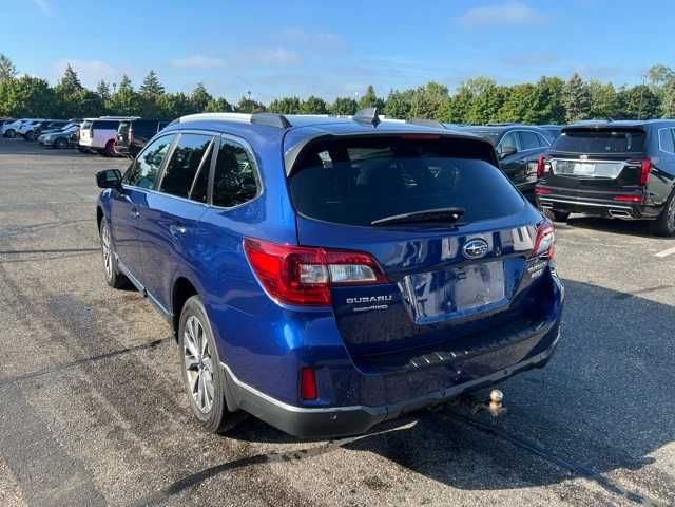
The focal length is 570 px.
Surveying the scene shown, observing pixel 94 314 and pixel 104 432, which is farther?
pixel 94 314

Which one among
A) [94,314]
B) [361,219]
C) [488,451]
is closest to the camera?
[361,219]

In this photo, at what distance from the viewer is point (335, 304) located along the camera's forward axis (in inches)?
96.9

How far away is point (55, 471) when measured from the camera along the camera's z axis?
9.55 feet

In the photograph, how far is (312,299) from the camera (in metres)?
2.45

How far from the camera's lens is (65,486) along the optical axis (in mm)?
2797

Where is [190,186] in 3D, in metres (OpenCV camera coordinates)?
(-0.93, -0.42, 3.62)

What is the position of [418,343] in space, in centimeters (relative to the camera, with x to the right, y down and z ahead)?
(38, 42, 268)

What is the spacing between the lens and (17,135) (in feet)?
167

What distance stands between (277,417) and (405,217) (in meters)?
1.08

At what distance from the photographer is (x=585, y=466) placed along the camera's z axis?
118 inches

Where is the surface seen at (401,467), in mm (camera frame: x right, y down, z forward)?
(333, 1113, 2979)

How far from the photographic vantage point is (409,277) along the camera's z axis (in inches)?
102

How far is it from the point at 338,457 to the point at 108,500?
3.77 feet

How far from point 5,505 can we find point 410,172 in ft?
8.22

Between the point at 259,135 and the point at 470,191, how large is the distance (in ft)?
3.84

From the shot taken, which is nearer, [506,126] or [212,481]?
[212,481]

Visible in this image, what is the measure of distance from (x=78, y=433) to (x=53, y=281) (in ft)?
11.5

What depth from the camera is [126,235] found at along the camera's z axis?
15.9 ft

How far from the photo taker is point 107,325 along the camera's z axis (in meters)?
4.98

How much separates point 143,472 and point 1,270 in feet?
16.1

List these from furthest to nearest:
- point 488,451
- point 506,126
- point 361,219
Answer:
point 506,126 → point 488,451 → point 361,219

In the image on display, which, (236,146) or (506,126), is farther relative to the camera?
(506,126)
